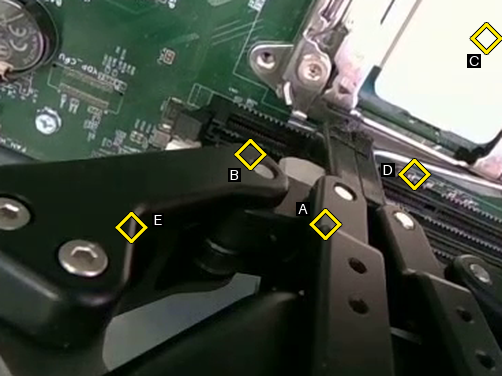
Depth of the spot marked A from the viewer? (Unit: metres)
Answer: 0.102 m.
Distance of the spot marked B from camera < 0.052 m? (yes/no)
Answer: No.
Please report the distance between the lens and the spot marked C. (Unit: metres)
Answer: 0.132 m.
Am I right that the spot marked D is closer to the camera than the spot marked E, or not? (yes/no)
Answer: No.
